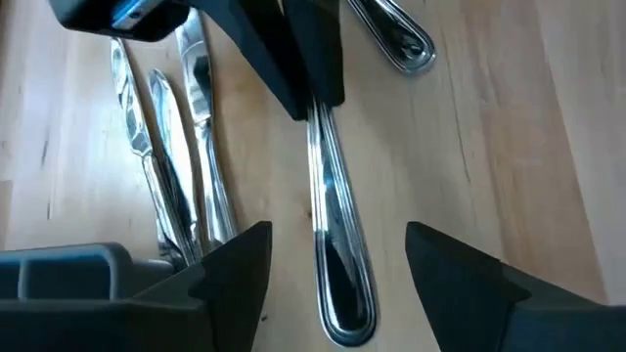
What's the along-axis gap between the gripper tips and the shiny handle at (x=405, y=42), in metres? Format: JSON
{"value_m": 0.072}

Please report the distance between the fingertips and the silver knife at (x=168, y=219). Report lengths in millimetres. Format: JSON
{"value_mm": 120}

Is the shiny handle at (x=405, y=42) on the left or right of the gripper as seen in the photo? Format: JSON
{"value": "right"}

